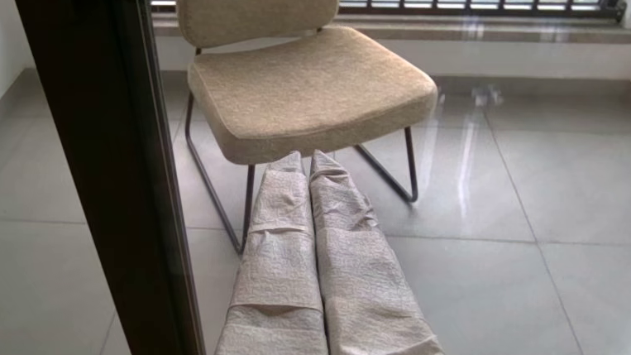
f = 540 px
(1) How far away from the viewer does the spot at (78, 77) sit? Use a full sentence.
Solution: Seen from the camera, the spot at (78, 77) lies at a depth of 46.3 cm.
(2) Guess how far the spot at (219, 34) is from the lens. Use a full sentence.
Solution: The z-distance from the camera to the spot at (219, 34) is 161.0 cm.
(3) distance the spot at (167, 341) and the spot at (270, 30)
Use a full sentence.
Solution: In the real scene, the spot at (167, 341) and the spot at (270, 30) are separated by 117.8 cm, point to point.
